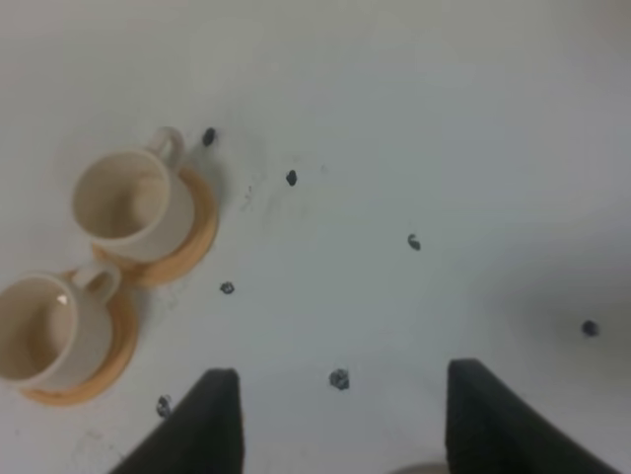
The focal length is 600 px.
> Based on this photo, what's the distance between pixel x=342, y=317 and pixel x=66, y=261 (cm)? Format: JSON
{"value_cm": 16.3}
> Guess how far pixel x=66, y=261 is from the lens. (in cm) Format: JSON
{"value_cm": 34.5}
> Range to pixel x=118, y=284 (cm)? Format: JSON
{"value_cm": 32.0}
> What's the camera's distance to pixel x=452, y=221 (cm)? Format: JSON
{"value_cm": 31.3}
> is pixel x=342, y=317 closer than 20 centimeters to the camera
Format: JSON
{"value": false}
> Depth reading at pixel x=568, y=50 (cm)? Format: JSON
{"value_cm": 33.7}
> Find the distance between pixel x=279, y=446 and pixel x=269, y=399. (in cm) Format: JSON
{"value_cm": 2.3}
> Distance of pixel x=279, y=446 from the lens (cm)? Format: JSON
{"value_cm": 29.0}
